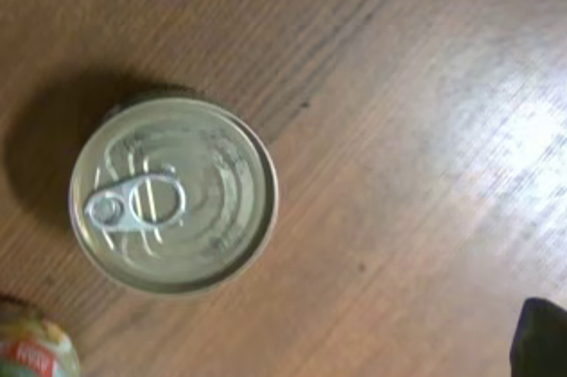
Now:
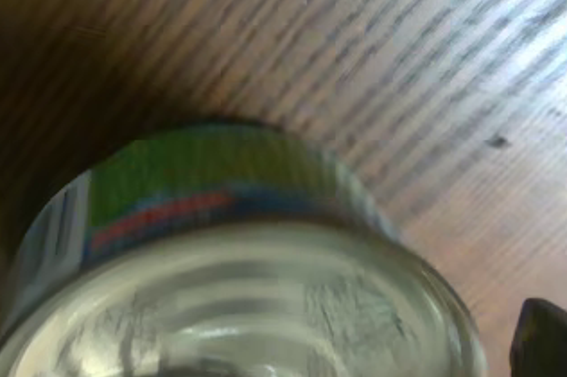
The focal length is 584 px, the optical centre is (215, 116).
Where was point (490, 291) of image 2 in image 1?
[317, 189]
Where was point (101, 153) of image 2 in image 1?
[125, 102]
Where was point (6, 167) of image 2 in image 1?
[85, 107]
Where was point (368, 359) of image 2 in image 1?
[229, 172]
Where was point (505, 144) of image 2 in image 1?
[308, 107]
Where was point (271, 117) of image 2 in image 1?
[198, 89]
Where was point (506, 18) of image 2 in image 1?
[298, 48]
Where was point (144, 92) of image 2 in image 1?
[144, 75]
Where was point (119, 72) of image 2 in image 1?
[134, 67]
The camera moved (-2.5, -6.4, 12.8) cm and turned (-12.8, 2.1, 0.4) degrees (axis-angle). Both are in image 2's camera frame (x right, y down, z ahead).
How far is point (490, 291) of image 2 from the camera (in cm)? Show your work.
Match in image 1: (317, 189)
Lens distortion: small
Without the rotation = (317, 189) rotated by (12.8, -2.1, -0.4) degrees = (295, 57)
Parallax in y = 57 - 291 = -234 px
Pixels from centre = 57 - 116 = -59 px
Depth = (focal length * move down - pixels from centre * move ahead) / parallax = (584 * (-6.4) - (-59) * 12.8) / (-234) = (-3737.6 - (-755.2)) / (-234) = -2982.4 / (-234) = 12.7 cm
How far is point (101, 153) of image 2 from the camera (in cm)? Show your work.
Match in image 1: (125, 102)
Lens distortion: small
Without the rotation = (125, 102) rotated by (12.8, -2.1, -0.4) degrees = (99, -31)
Parallax in y = -31 - 153 = -184 px
Pixels from centre = -31 - 116 = -147 px
Depth = (focal length * move down - pixels from centre * move ahead) / parallax = (584 * (-6.4) - (-147) * 12.8) / (-184) = (-3737.6 - (-1881.6)) / (-184) = -1856 / (-184) = 10.1 cm
